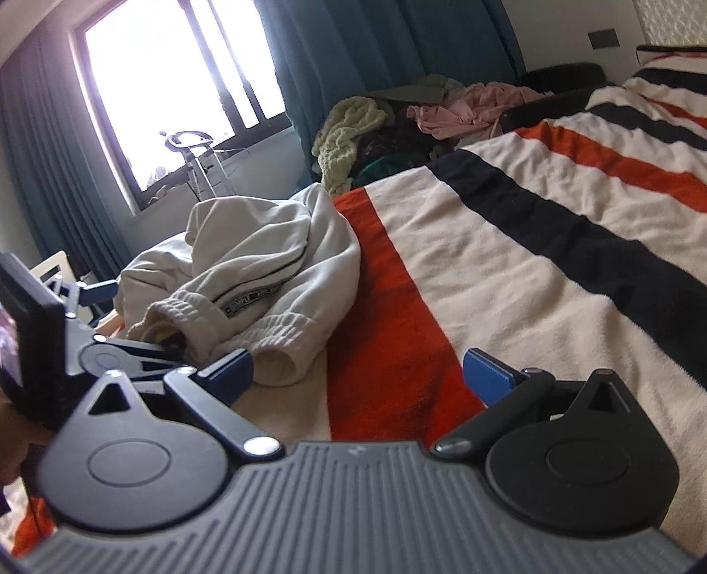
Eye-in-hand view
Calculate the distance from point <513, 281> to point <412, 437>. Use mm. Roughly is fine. roughly 156 mm
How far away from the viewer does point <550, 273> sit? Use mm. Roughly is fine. roughly 236 mm
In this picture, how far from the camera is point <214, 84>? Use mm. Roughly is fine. roughly 1476 mm
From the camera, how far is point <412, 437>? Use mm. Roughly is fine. roughly 158 mm
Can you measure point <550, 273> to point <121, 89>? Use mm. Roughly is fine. roughly 2225 mm
